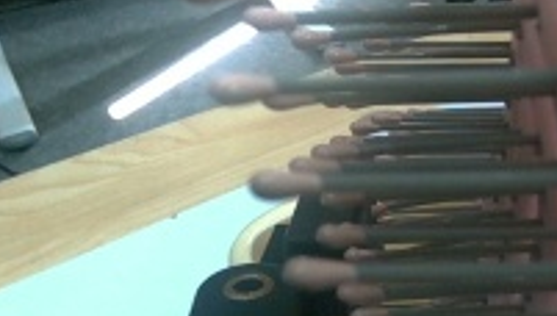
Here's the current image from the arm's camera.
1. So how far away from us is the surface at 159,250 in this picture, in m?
0.309 metres
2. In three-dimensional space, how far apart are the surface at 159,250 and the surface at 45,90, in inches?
51.2 inches
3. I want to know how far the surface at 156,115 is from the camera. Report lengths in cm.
143.2 centimetres
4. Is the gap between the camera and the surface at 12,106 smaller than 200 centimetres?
Yes
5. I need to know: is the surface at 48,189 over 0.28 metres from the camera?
Yes
